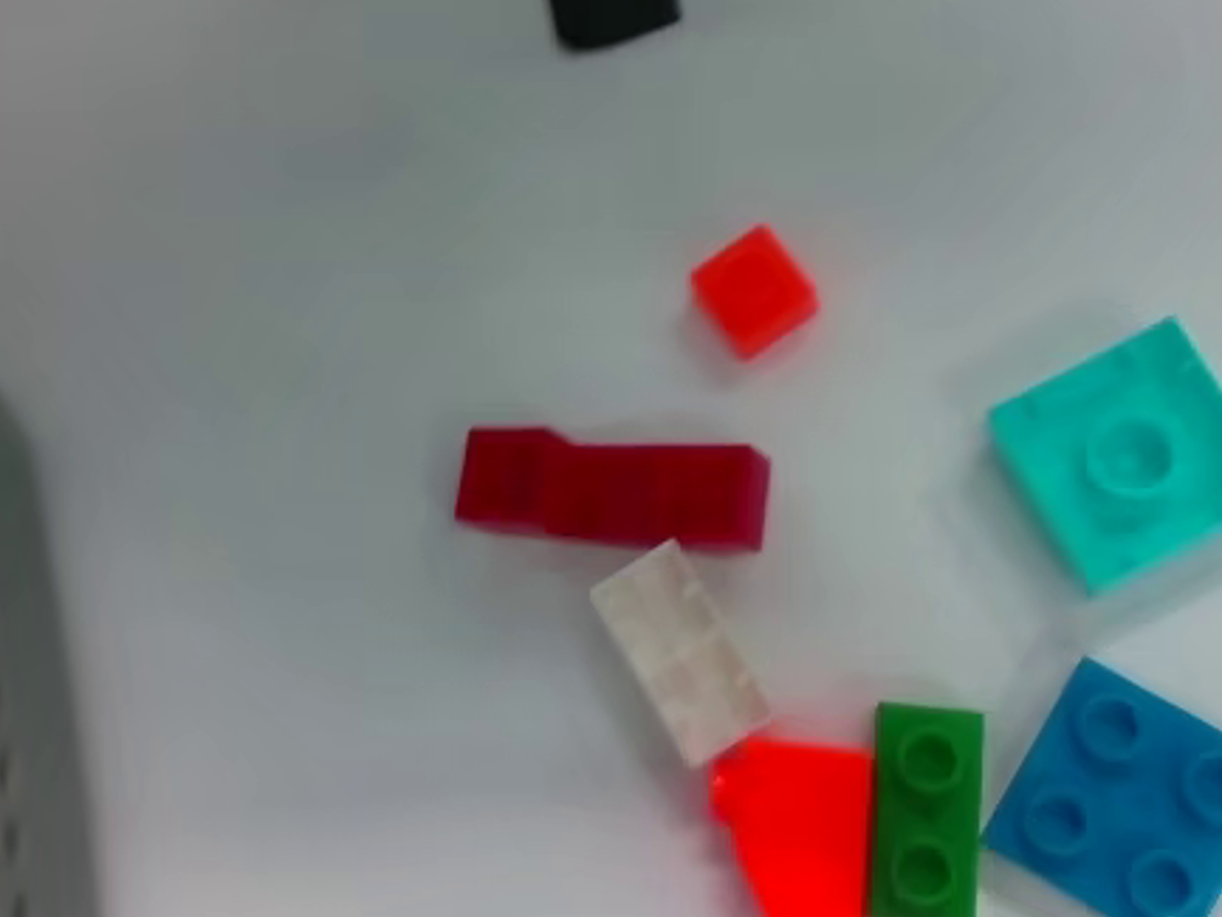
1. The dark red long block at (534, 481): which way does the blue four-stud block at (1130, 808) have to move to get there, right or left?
Left
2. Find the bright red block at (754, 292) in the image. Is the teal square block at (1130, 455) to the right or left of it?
Right
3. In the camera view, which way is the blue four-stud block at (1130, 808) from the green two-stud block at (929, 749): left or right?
Right
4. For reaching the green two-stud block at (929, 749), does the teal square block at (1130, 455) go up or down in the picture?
Down
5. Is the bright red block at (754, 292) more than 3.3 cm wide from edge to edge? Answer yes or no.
No
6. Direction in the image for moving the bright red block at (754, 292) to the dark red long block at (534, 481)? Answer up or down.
Down
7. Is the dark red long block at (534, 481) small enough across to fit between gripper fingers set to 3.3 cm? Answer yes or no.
Yes
